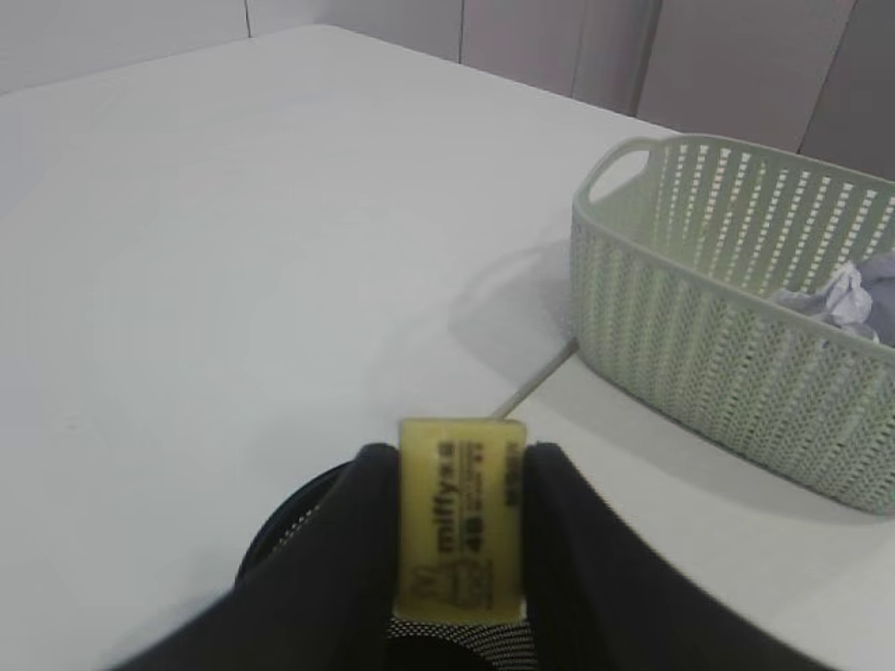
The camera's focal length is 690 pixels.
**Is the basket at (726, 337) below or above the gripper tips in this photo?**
above

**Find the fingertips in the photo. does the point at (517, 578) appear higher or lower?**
lower

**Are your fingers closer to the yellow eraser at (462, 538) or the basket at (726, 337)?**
the yellow eraser

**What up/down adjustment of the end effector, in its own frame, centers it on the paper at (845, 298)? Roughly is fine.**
down 32 mm

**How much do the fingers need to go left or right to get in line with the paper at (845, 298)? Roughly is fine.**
right 174 mm

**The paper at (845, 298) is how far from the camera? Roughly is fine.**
about 310 mm

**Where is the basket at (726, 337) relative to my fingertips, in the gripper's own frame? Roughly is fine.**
right 115 mm, then down 43 mm, then forward 171 mm

